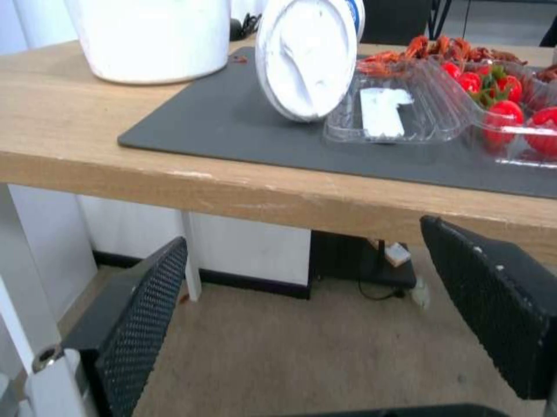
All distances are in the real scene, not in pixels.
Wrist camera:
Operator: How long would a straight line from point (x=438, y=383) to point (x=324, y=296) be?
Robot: about 16.8 inches
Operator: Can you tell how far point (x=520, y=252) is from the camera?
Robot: about 3.3 inches
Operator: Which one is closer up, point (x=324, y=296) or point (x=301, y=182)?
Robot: point (x=301, y=182)
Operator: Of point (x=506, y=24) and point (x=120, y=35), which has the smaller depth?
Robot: point (x=120, y=35)
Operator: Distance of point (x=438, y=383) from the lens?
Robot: about 35.1 inches
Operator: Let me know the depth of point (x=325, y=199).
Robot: about 7.3 inches
